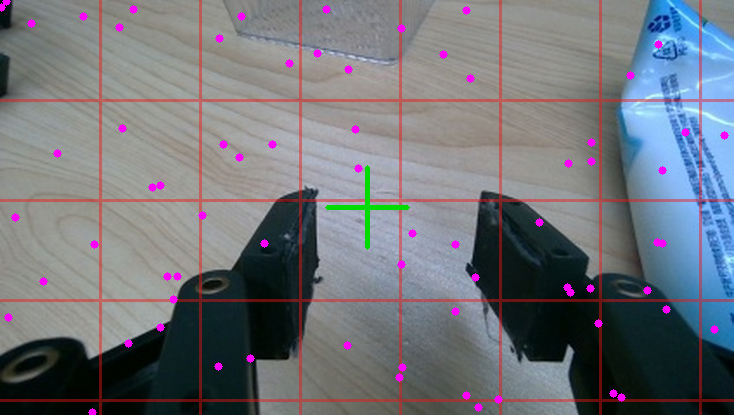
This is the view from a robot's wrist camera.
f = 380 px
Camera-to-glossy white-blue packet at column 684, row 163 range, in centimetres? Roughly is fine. 11 centimeters.
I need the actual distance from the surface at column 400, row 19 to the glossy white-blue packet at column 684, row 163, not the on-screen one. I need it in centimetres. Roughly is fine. 12 centimeters.
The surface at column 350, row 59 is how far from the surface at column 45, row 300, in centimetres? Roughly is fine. 16 centimeters.
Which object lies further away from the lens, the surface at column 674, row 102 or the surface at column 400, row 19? The surface at column 400, row 19.
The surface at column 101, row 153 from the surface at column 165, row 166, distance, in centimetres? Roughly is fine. 3 centimeters.
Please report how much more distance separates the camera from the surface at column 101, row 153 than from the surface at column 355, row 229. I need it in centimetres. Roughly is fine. 3 centimeters.
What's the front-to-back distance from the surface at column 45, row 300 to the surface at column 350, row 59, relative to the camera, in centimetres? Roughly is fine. 6 centimeters.
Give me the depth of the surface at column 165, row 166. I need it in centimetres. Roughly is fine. 16 centimeters.
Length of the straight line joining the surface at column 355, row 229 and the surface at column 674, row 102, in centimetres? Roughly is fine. 12 centimeters.
